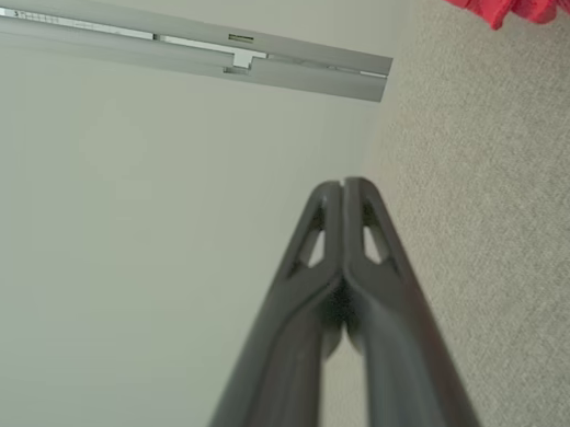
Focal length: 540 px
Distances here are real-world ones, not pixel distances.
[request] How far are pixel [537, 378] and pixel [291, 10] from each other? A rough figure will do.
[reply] 639 mm
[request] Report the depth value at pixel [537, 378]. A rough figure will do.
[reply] 208 mm
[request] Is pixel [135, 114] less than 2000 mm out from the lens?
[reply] yes
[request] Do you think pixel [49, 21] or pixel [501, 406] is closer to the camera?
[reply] pixel [501, 406]
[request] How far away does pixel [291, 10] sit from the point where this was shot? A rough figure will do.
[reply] 736 mm
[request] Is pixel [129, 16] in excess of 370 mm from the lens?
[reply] yes
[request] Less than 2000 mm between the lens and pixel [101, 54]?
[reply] yes
